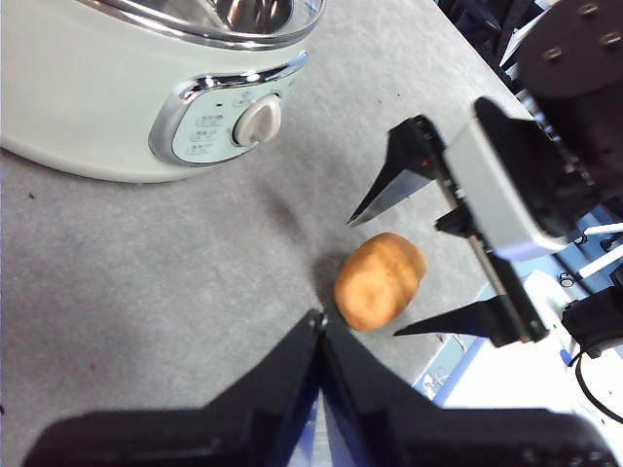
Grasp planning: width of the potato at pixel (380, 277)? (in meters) 0.057 meters
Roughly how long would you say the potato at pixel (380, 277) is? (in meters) 0.081 meters
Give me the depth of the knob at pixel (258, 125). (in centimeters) 29.0 centimeters
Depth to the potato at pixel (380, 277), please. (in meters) 0.332 meters
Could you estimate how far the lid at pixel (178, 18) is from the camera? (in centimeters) 20.8 centimeters
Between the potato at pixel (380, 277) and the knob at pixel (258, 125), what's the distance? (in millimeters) 141 millimeters
